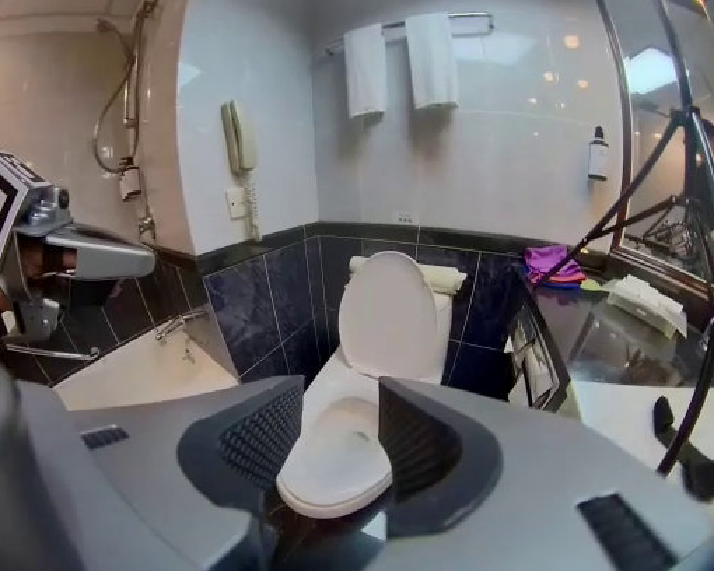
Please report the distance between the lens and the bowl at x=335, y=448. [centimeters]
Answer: around 66.8 centimeters
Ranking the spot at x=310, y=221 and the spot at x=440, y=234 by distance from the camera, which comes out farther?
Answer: the spot at x=310, y=221
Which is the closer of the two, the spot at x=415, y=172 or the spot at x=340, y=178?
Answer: the spot at x=415, y=172
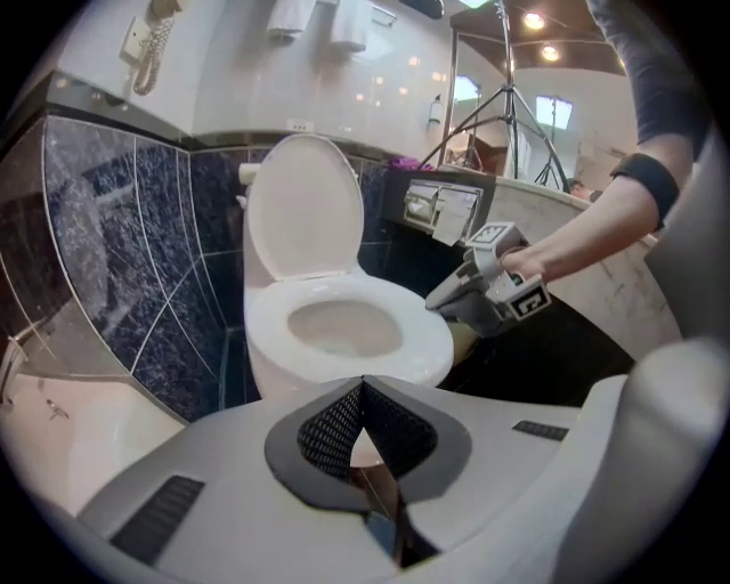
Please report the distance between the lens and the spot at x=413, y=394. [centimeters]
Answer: around 8.0 centimeters
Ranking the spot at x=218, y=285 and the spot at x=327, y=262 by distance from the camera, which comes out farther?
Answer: the spot at x=218, y=285
